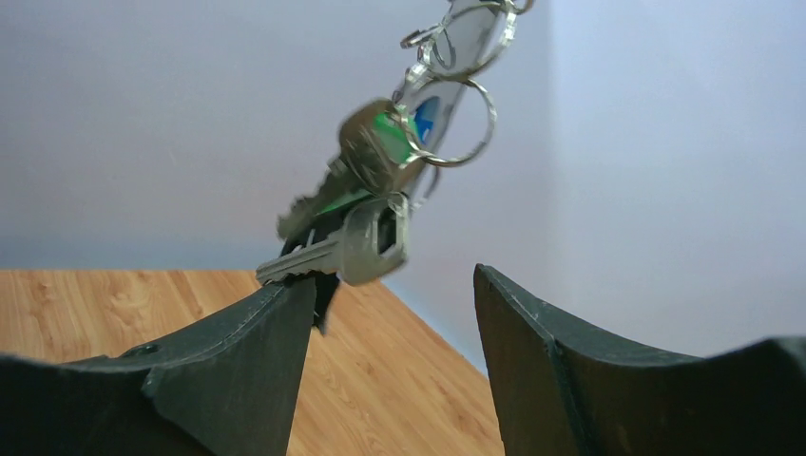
### How far forward is the green tag located at (x=390, y=132), measured from the fingertips along where the gripper points? Give it in meters.
0.006

### How big is the sideways gap from the hand to the green tag located at (x=390, y=132), and which way? Give it in meters. Use signs: + is right.
0.004

